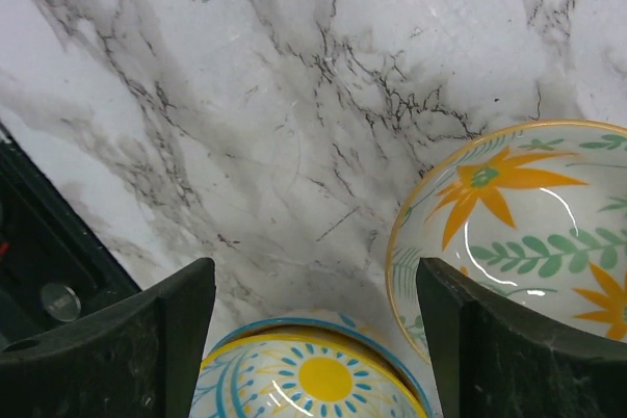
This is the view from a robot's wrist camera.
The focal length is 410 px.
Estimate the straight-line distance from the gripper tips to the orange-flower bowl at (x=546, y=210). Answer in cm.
~11.3 cm
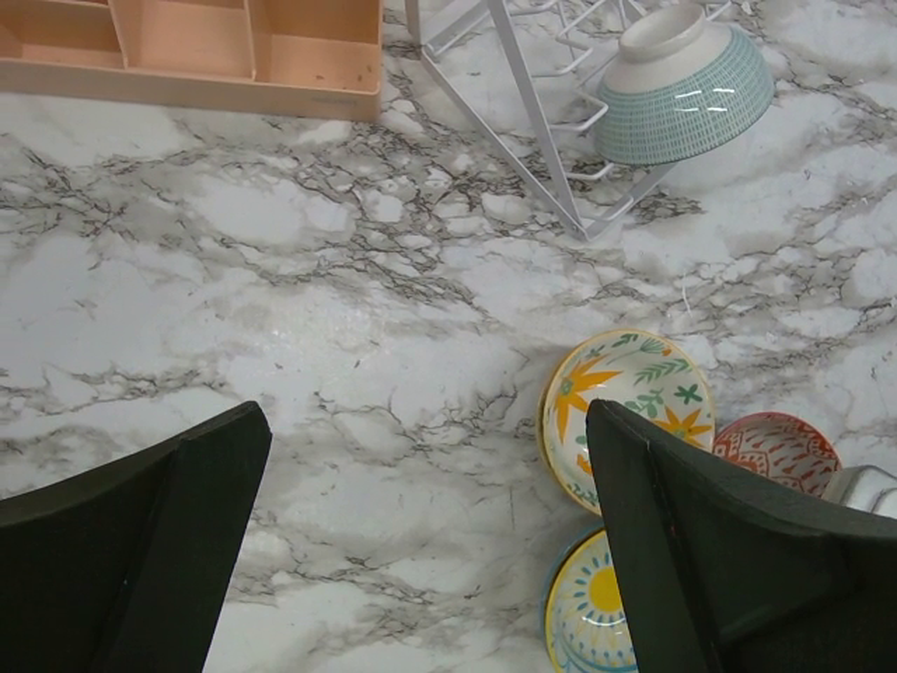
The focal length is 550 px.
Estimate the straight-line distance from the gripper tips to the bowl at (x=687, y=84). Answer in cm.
~27.4 cm
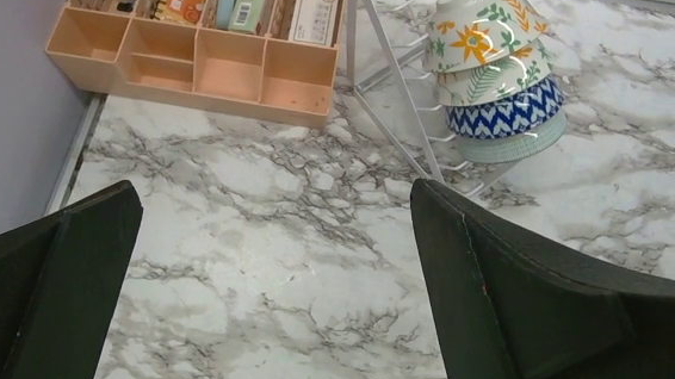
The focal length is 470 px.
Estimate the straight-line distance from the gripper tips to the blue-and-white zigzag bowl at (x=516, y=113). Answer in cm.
~35.9 cm
